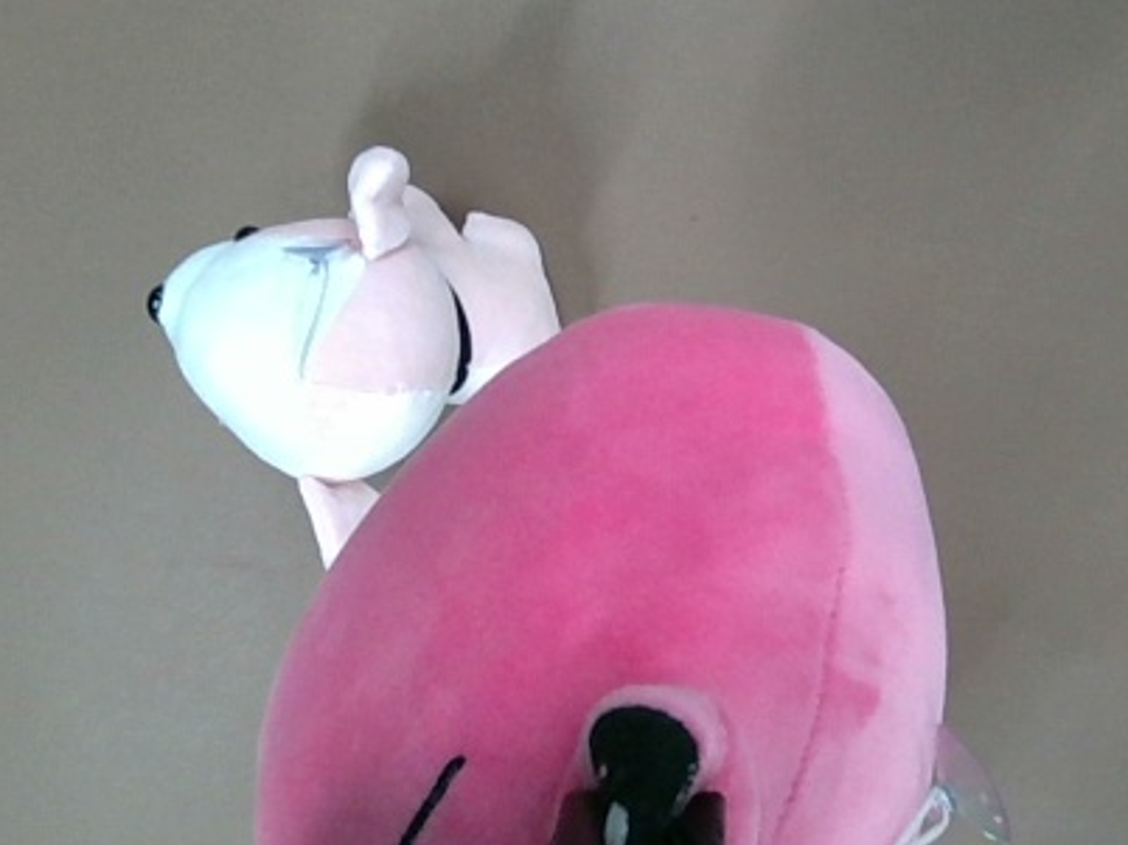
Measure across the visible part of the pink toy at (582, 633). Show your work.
Real size ~ 13.4 cm
Endpoints: (284, 666), (939, 595)
Apparent size = sqrt((939 - 284)**2 + (666 - 595)**2) = 659 px
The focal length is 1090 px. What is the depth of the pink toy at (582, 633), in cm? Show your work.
Depth = focal length * real size / apparent size = 1090 * 13.4 / 659 = 22.2 cm
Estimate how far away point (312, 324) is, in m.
0.40
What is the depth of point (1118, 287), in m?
0.58
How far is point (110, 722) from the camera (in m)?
0.65
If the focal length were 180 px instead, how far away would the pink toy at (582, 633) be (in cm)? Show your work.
Depth = focal length * real size / apparent size = 180 * 13.4 / 659 = 3.7 cm
